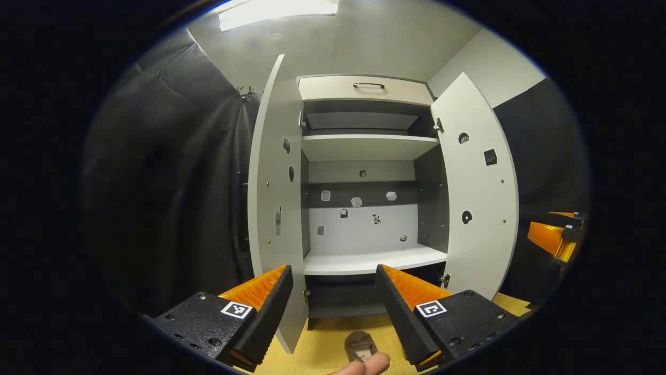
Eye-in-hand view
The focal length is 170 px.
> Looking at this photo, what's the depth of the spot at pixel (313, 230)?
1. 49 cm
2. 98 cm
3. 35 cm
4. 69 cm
4
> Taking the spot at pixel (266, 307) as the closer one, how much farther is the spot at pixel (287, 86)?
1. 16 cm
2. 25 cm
2
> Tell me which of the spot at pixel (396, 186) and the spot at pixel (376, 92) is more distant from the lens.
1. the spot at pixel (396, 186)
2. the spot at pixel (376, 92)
1
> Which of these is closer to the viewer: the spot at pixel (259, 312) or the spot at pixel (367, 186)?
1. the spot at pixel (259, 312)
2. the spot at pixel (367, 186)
1
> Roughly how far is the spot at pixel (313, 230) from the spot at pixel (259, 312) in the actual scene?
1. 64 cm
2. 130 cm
1
